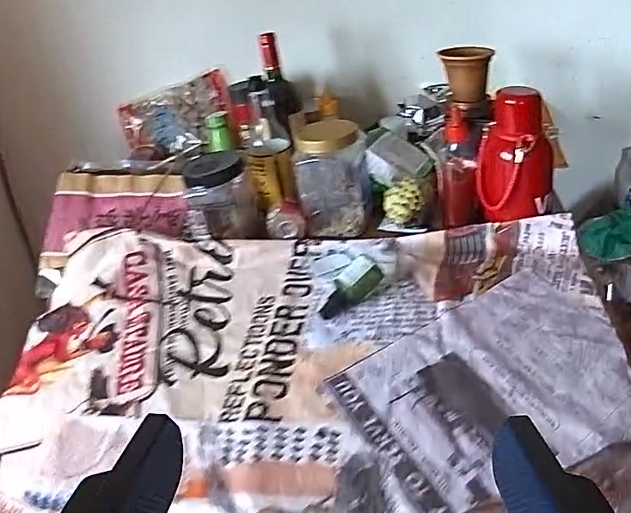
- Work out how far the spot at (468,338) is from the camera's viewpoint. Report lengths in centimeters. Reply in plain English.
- Roughly 54.6 cm from the viewpoint.
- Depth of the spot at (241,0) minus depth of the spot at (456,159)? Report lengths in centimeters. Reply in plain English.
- Just about 18.3 cm.
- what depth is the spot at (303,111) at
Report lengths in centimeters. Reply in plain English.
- The camera is 83.9 cm from the spot at (303,111).
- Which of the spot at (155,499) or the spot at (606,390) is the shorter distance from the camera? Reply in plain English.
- The spot at (155,499) is nearer the lens.
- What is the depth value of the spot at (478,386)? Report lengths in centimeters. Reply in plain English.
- Maybe 48.6 cm.
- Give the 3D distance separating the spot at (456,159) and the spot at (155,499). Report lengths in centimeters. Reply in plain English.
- About 67.4 cm apart.
